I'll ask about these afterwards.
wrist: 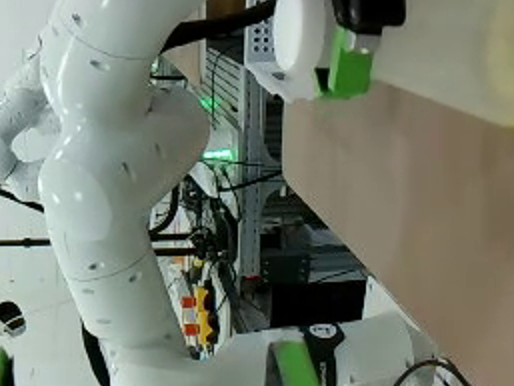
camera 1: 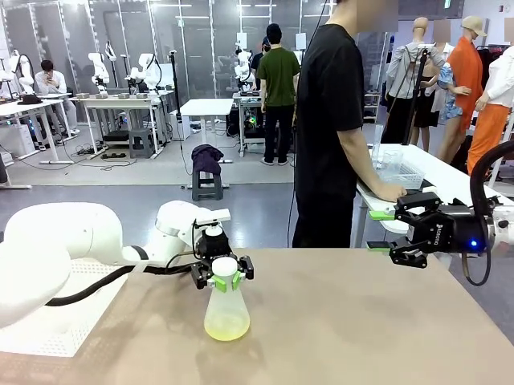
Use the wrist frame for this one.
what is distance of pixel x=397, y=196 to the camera 0.684 m
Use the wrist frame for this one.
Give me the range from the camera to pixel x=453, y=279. 0.579 m
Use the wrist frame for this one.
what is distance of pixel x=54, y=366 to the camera 3.566 m
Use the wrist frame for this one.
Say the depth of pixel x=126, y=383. 0.811 m
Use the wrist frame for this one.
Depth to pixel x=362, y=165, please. 0.767 m
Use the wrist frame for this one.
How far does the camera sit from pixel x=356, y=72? 0.393 m
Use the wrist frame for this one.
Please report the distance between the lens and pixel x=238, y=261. 2.048 m
